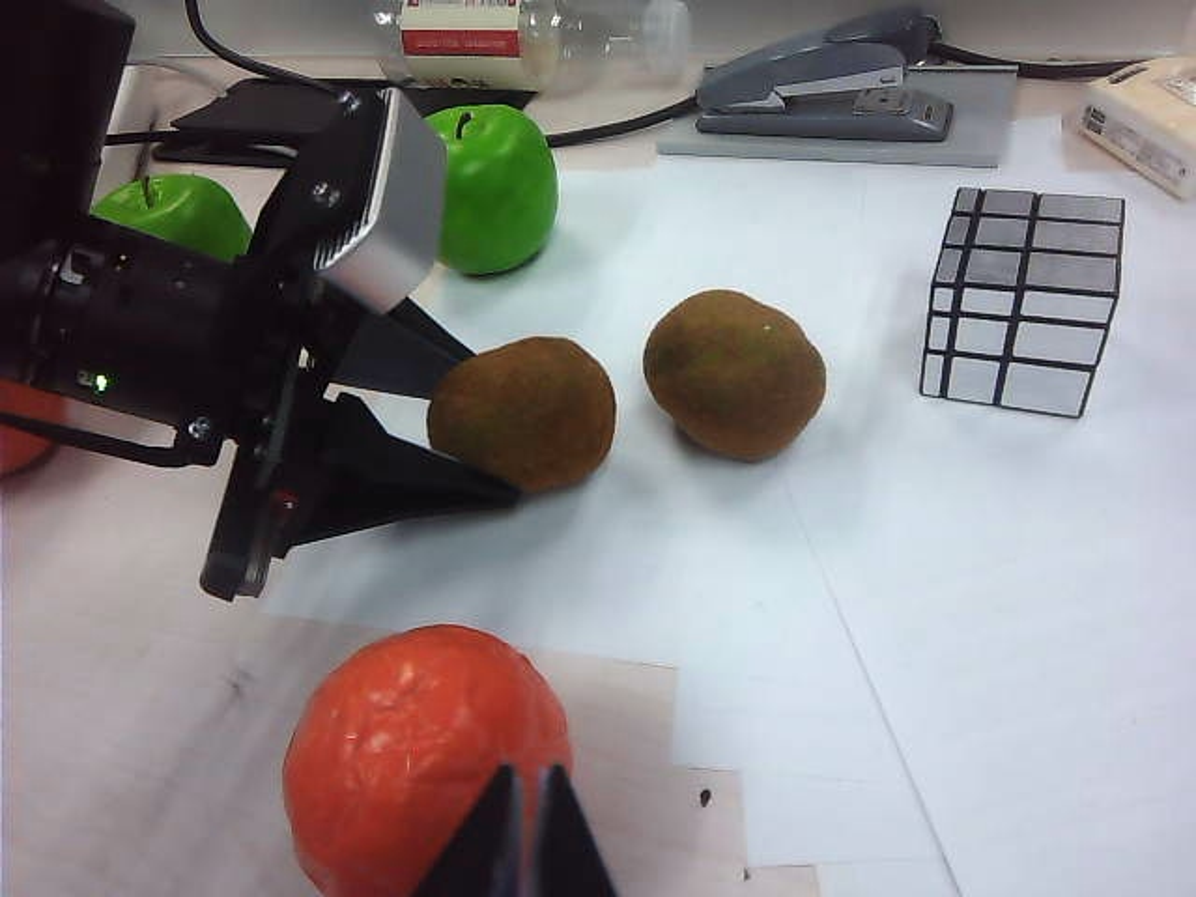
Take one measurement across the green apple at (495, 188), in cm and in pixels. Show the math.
Actual span: about 7.8 cm
Opposite edges: (489, 104), (502, 270)
Apparent span = sqrt((502 - 489)^2 + (270 - 104)^2) = 167 px
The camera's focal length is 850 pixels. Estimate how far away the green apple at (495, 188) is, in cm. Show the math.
Depth = focal length * actual span / apparent span = 850 * 7.8 / 167 = 39.7 cm
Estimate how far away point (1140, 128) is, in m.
0.392
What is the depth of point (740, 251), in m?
0.419
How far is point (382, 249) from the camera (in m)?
0.210
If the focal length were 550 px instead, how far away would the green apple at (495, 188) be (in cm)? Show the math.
Depth = focal length * actual span / apparent span = 550 * 7.8 / 167 = 25.7 cm
